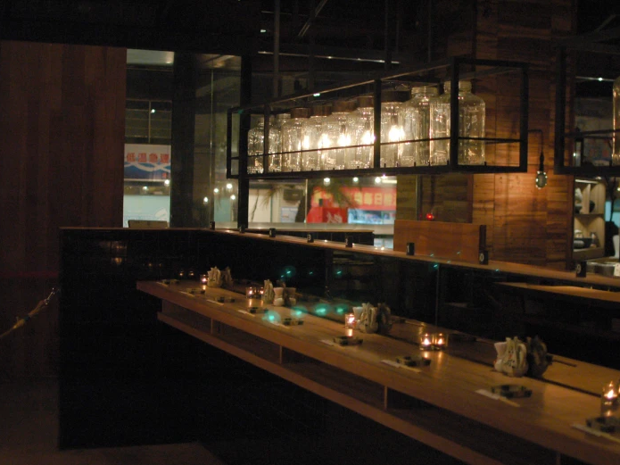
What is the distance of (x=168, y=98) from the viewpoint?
8816 millimetres

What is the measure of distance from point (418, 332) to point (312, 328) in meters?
0.55

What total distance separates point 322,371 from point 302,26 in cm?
628

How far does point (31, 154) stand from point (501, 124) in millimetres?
4969

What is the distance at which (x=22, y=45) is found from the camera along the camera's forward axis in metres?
7.88

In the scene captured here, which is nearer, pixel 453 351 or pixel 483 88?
pixel 453 351

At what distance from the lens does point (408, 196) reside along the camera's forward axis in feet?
32.8

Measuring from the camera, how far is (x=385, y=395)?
3.14m

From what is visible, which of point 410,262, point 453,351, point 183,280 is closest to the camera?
point 453,351

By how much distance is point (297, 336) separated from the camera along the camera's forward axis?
12.5 ft

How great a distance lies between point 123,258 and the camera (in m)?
6.33

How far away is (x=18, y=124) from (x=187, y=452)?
151 inches

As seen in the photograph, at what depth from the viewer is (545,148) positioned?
900cm

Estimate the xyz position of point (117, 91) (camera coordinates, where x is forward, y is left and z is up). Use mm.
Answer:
(8159, 1957, 1432)

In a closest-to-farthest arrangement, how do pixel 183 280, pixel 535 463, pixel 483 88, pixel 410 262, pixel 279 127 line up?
pixel 535 463, pixel 410 262, pixel 279 127, pixel 183 280, pixel 483 88

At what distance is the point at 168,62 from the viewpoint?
871 centimetres

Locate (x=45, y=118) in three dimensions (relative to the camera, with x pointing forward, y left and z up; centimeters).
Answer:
(794, 261, 113)

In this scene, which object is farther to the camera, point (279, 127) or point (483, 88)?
point (483, 88)

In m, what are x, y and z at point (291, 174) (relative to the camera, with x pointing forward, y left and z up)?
(4.76, 0.11, 0.35)

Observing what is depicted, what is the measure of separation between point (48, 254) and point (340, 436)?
15.5 feet

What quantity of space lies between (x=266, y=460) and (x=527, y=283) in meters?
2.58

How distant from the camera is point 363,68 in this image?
10.6 m

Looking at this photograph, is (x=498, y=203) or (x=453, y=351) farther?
(x=498, y=203)
